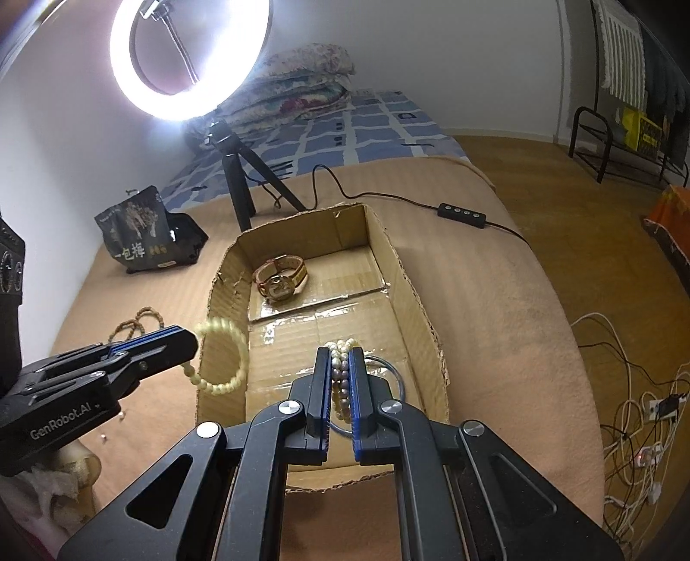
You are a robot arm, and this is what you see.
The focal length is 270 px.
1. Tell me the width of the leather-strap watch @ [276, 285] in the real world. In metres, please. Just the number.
0.058
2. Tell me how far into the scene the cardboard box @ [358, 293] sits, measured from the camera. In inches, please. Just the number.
11.0
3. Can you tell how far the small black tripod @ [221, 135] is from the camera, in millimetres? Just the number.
283
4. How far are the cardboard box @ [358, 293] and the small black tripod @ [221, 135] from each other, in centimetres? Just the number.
27.0
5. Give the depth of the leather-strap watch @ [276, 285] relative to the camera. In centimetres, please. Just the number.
27.8
